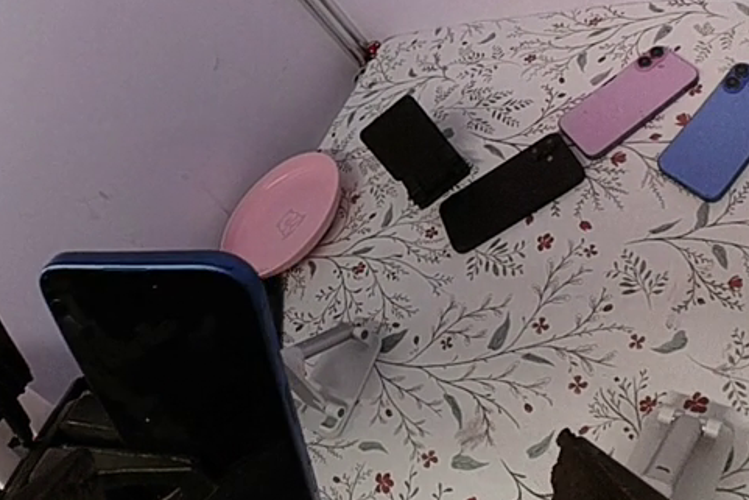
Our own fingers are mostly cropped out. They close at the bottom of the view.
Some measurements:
I need to move sideways to line up with the blue phone @ (726, 133), and the move is 34.4 cm to the right.
For the fingertips to be even with the blue phone @ (726, 133), the arm must advance 28.7 cm.
